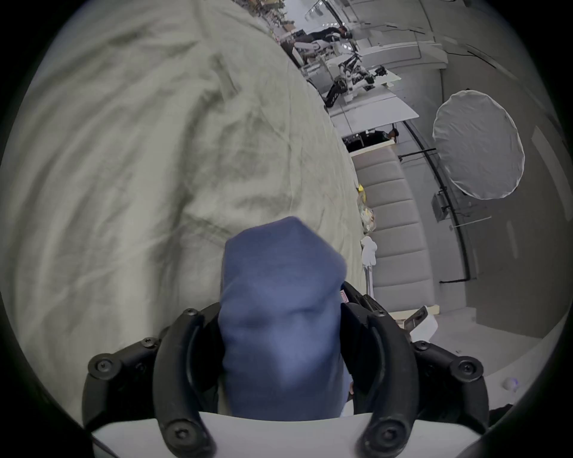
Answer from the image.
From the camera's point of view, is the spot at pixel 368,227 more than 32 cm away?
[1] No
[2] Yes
2
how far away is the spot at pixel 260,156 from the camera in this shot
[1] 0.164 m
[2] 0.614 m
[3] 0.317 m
1
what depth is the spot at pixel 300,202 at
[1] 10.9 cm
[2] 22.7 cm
2
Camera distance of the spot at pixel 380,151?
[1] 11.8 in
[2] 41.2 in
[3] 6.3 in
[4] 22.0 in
2
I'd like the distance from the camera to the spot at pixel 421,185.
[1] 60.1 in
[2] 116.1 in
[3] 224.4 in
3
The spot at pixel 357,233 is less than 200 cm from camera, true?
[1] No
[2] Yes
2
